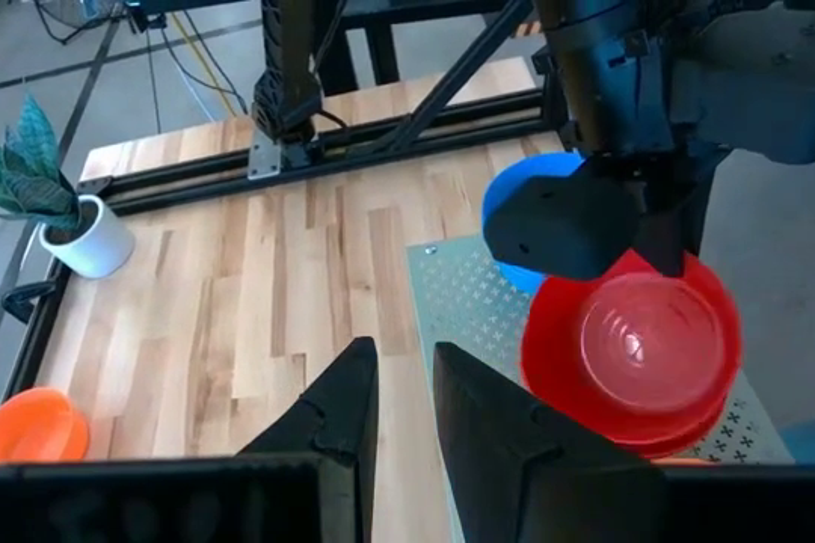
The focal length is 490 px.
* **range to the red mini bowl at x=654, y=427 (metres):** 0.282
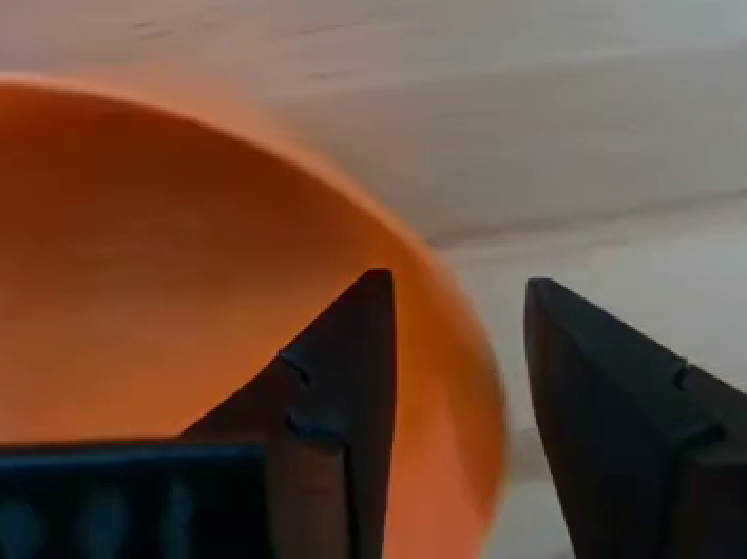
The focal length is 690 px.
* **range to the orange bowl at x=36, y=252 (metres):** 0.124
